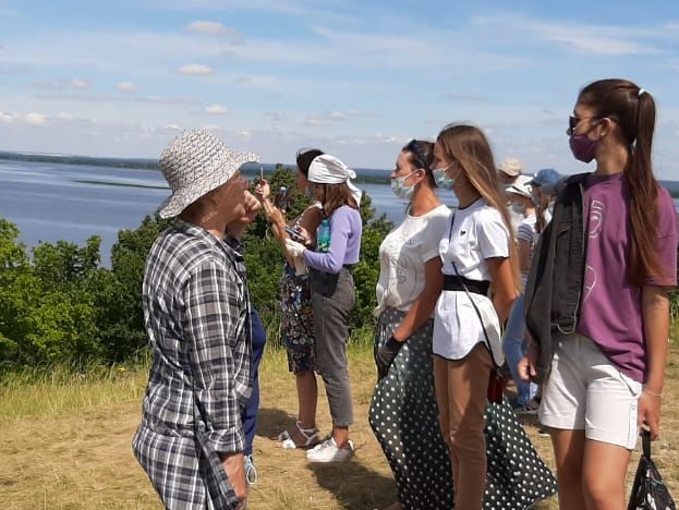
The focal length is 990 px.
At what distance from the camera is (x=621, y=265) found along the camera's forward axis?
3335 millimetres

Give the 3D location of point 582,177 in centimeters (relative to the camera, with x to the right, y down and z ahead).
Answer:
(83, -26, 350)

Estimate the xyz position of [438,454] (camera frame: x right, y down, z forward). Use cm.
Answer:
(48, 97, 481)

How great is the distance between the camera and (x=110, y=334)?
100.0ft

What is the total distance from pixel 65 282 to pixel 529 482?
28.1 m

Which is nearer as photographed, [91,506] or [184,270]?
[184,270]

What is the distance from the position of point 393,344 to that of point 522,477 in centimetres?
96

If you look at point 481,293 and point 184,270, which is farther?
point 481,293

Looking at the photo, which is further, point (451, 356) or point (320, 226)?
point (320, 226)

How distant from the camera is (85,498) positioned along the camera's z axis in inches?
224

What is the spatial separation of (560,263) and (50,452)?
4621 millimetres

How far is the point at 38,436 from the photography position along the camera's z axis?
7412 millimetres

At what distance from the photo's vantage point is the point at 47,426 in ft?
25.3

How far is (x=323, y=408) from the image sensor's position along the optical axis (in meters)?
7.96

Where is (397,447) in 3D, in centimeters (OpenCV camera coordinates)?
(28, 95, 486)

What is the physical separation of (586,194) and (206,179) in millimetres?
1290

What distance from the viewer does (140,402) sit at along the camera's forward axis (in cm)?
881

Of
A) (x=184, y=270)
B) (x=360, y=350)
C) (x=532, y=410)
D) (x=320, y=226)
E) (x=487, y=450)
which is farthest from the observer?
(x=360, y=350)

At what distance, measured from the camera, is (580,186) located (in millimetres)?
3482

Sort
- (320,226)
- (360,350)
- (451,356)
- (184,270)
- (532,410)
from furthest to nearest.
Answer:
(360,350)
(532,410)
(320,226)
(451,356)
(184,270)

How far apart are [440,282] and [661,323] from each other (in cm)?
133

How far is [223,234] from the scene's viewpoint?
3188mm

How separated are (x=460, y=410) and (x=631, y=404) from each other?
1078mm
